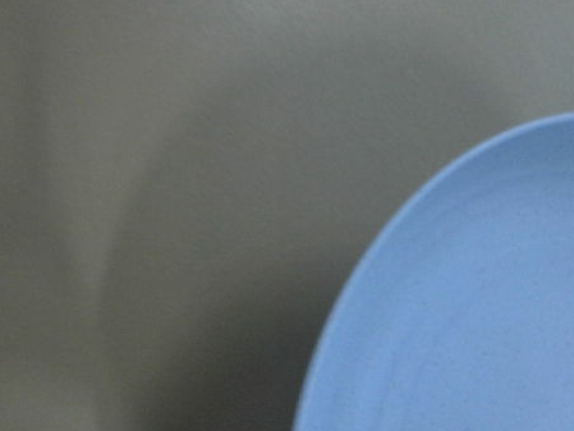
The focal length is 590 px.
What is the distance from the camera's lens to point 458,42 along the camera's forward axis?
26.8 cm

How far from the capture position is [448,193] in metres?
0.185

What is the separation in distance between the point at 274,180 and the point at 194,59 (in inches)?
2.10

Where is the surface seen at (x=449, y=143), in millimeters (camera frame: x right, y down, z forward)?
(71, -31, 265)

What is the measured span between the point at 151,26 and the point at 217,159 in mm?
52

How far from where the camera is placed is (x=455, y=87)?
26.7cm

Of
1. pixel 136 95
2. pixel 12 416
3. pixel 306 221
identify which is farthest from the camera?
pixel 306 221

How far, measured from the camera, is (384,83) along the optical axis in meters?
0.250

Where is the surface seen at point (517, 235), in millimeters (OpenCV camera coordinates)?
(76, 7, 204)

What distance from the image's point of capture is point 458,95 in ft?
0.877

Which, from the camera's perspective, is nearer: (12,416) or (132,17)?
(12,416)

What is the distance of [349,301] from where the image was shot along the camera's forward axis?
174 millimetres

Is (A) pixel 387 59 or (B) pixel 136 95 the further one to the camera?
(A) pixel 387 59

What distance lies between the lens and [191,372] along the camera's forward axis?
209mm

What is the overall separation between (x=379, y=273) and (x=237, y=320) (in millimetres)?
62

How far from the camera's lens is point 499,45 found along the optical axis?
0.279 m

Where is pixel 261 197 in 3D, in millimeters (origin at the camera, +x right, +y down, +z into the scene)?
(-10, -7, 223)

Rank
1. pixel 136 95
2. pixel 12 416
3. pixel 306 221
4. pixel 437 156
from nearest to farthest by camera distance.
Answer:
1. pixel 12 416
2. pixel 136 95
3. pixel 306 221
4. pixel 437 156

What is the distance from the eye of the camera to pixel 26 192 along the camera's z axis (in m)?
0.185

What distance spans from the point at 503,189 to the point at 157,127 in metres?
0.117

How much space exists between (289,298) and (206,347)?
0.037 m

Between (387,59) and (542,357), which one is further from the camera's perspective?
(387,59)

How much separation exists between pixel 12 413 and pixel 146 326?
49 mm
